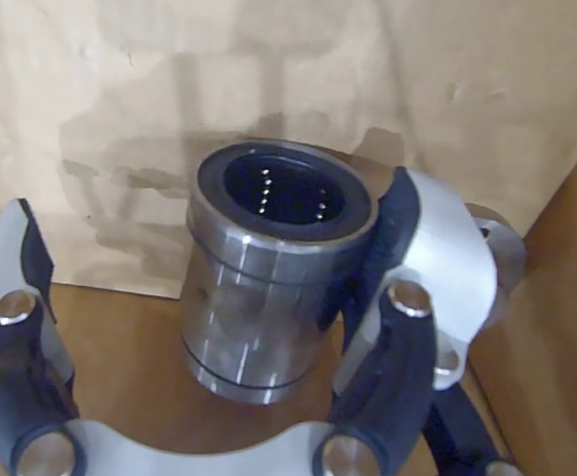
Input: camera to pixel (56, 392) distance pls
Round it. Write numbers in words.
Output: seven centimetres
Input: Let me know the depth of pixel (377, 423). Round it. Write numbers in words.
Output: seven centimetres
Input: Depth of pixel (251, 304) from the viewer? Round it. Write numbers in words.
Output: ten centimetres
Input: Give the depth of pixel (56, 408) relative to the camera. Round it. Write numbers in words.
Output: seven centimetres
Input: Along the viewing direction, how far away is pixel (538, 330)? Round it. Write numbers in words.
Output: fifteen centimetres
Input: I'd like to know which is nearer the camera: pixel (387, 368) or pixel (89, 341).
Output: pixel (387, 368)
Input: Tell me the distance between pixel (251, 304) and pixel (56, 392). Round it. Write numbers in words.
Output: four centimetres
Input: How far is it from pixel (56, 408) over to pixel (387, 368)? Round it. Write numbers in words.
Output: six centimetres
